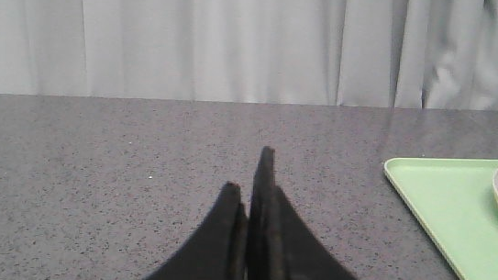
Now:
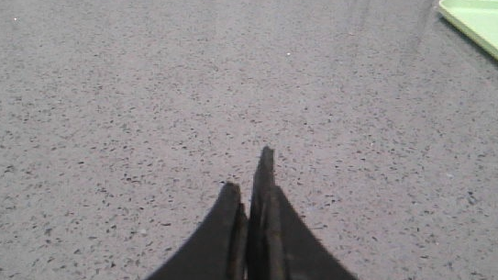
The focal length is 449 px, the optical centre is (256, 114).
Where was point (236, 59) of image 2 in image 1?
hidden
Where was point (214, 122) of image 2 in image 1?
out of view
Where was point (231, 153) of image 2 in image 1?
out of view
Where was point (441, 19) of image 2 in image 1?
[387, 180]
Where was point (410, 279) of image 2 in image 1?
out of view
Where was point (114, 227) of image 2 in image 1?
out of view
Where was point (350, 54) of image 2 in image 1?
hidden
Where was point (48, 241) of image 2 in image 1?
out of view
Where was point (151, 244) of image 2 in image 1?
out of view
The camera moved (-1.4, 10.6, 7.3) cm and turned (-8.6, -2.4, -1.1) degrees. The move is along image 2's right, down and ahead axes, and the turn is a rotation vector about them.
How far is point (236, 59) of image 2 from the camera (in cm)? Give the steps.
Match in image 1: hidden, so can't triangulate
Depth by eye ~ 36.8 cm
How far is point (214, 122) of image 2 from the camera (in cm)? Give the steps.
Match in image 1: out of view, so can't triangulate
Depth by eye ~ 27.9 cm
